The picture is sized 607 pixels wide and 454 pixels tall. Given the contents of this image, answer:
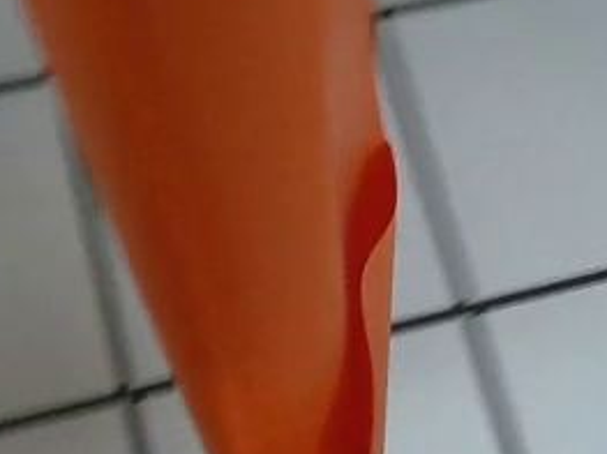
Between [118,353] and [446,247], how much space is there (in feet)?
0.328

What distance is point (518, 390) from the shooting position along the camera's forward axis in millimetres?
258

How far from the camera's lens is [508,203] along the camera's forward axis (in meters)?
0.277

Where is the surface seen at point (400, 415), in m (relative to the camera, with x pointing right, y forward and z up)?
(0.028, 0.255, -0.054)

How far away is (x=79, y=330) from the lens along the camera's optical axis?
258 mm

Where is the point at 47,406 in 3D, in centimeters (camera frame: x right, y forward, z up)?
(-7.0, 25.1, -5.0)

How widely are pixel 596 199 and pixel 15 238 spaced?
0.174 meters

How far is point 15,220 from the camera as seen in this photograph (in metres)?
0.268

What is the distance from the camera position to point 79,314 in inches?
10.23

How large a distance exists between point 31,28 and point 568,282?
18.1 cm

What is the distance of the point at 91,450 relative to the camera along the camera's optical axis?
9.75 inches

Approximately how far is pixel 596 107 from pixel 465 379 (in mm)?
99

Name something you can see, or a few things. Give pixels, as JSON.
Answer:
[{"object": "paper", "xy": [192, 157]}]

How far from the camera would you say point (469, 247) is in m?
0.271

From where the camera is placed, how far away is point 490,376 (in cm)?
25.9
